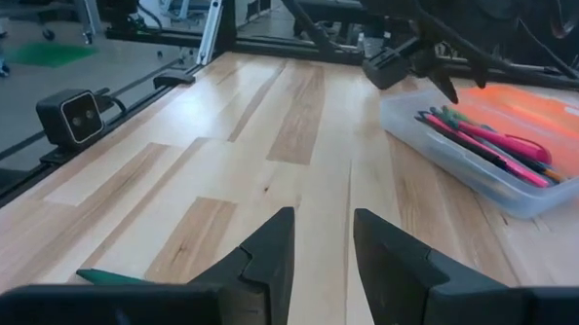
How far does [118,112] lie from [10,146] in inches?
77.39

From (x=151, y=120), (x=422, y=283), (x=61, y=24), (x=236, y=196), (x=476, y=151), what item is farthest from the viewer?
(x=61, y=24)

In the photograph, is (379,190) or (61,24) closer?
(379,190)

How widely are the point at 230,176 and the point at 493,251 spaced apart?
233 mm

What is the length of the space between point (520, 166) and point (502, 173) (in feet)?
0.163

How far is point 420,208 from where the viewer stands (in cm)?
28.3

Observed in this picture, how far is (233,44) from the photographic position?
27.10 inches

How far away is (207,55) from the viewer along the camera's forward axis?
608 millimetres

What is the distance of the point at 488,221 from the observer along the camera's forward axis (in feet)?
0.897

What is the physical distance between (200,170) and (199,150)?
39 mm

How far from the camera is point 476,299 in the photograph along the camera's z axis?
0.046 m

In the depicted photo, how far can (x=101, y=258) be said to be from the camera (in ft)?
0.719

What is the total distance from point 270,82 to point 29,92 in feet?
9.079

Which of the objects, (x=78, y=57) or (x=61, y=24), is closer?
(x=78, y=57)

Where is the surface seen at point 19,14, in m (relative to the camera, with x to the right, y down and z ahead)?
(-2.831, -1.557, 3.380)

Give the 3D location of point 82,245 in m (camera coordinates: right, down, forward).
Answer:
(-0.148, 0.060, 0.227)

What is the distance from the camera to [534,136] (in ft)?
1.164

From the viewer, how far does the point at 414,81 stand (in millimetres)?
599

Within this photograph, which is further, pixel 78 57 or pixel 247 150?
pixel 78 57

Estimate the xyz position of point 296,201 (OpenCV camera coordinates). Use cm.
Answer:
(0.7, 3.5, 28.2)

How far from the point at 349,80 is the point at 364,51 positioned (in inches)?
5.26

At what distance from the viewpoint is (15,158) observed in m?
1.754

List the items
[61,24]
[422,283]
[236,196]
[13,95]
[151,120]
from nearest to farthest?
[422,283] → [236,196] → [151,120] → [13,95] → [61,24]
